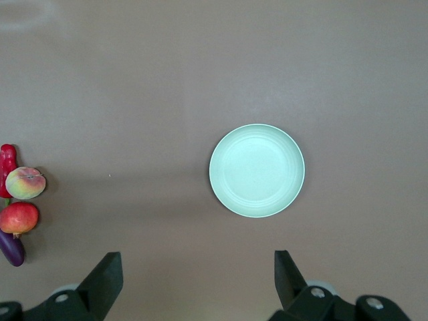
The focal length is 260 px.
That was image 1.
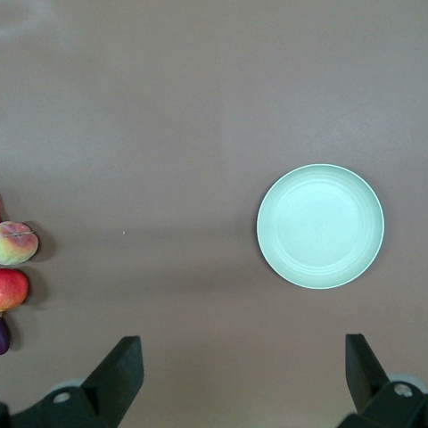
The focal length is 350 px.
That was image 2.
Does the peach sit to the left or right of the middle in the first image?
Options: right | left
left
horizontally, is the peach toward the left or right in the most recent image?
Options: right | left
left
